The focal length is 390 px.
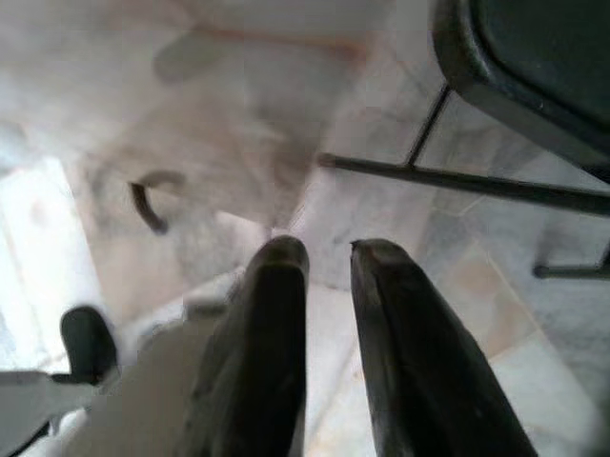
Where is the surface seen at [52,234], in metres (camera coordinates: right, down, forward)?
(-0.406, 0.025, 0.599)

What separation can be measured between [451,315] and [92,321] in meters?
0.65

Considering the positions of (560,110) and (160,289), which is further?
(160,289)

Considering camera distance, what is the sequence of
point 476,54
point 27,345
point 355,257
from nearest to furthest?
point 355,257
point 476,54
point 27,345

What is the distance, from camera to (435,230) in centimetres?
67.0

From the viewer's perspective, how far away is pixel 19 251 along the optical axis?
599 mm

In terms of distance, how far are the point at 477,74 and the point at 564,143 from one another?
0.09m

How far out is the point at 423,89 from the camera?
670mm

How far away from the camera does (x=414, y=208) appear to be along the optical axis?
26.31 inches

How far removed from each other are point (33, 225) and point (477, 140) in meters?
0.76

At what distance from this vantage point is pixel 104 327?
605mm

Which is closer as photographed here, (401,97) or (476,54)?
(476,54)

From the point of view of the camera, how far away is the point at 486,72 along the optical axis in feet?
0.85

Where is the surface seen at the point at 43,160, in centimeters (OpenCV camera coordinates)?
(-42.1, -9.3, 59.9)

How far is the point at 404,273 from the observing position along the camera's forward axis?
0.07 meters

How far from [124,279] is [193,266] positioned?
0.387 feet

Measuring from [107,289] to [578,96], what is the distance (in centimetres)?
67.4

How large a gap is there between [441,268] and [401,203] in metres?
0.14

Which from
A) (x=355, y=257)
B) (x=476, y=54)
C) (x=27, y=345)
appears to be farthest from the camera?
(x=27, y=345)

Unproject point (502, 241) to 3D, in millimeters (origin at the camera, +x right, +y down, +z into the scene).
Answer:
(344, 39, 678)

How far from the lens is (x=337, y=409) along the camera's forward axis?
0.66m

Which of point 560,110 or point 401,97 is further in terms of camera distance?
point 401,97

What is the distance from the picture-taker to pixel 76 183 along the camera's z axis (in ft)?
1.98
